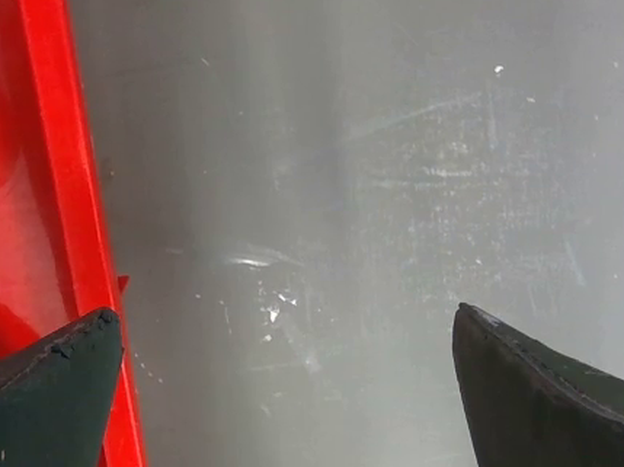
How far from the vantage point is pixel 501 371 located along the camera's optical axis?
116 mm

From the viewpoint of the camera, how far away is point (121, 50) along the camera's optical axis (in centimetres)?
25.7

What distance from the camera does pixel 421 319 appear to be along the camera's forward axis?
0.306m

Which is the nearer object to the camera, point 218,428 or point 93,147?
point 93,147

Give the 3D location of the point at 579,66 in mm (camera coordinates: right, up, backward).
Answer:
(136, 85, -297)

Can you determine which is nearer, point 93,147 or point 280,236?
point 93,147

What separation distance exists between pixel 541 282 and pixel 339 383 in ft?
0.403

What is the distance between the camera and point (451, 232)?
300mm

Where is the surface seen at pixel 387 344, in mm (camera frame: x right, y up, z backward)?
(40, -59, -305)

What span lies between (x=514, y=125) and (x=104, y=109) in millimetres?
203

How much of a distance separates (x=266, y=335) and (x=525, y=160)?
162 mm

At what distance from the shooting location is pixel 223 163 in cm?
27.4

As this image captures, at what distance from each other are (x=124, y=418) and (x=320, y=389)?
12.3 cm

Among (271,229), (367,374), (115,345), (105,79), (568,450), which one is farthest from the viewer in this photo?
(367,374)

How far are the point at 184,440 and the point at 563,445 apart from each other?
0.243 meters

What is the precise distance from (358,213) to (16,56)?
0.175m

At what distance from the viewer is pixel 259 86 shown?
0.889 feet

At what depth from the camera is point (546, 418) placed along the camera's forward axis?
0.096 metres

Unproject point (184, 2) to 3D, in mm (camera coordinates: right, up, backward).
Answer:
(-59, 106, -259)

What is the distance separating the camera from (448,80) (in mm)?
286

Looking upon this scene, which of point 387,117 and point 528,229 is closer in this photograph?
point 387,117

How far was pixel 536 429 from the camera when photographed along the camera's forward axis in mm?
100

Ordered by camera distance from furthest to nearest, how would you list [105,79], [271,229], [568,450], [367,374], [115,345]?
[367,374]
[271,229]
[105,79]
[115,345]
[568,450]
